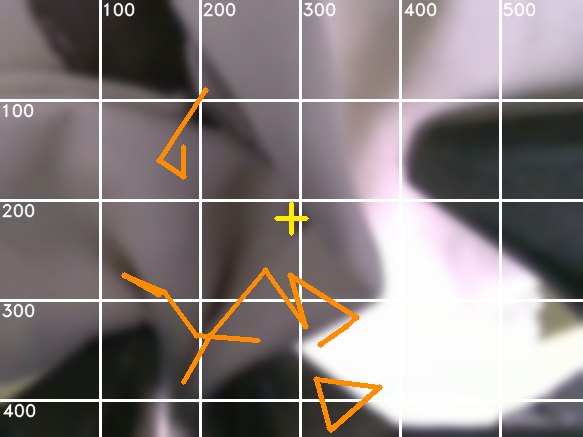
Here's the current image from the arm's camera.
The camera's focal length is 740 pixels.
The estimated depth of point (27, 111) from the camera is 9.5 centimetres.
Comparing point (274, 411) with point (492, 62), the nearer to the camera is point (274, 411).
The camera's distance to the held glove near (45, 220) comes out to 10.3 centimetres.
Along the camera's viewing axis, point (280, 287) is 11.1 centimetres out.
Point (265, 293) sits 11.2 centimetres from the camera.
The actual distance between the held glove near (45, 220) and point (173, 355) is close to 3.0 centimetres.
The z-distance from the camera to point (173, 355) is 11.6 centimetres.
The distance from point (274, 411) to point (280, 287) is 3.0 centimetres.
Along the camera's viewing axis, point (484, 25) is 11.5 centimetres out.
